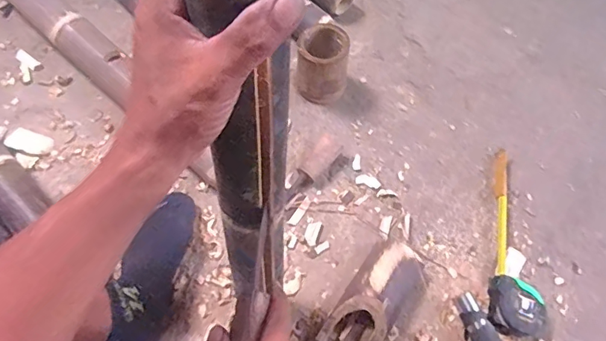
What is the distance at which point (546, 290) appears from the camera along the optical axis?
2.447 feet

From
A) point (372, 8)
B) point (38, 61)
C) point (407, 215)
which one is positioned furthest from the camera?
point (372, 8)

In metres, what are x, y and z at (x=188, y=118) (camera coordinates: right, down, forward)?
(-0.064, -0.029, 0.267)

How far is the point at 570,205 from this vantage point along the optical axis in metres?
0.80

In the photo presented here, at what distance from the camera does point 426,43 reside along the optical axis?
915 mm

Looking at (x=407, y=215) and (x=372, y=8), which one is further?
(x=372, y=8)

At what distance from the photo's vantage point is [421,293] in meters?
0.71

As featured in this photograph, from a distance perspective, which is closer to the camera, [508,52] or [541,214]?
[541,214]

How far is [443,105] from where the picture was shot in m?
0.86

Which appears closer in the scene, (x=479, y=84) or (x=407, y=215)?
(x=407, y=215)

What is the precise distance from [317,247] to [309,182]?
104 mm

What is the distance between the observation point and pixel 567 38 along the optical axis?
0.95 m

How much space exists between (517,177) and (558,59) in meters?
0.30

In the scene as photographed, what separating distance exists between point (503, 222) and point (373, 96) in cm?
31.3

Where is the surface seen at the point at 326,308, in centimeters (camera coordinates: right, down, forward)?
(3.5, 19.9, 69.8)

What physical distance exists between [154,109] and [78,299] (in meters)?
0.12

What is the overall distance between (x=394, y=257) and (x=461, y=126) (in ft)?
1.00

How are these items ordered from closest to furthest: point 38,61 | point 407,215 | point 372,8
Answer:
1. point 407,215
2. point 38,61
3. point 372,8

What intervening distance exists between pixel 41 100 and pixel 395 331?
680mm

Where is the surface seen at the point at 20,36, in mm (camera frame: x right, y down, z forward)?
(-501, -239, 852)

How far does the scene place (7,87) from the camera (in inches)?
31.79

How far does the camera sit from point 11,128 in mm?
786

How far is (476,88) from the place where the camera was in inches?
34.36
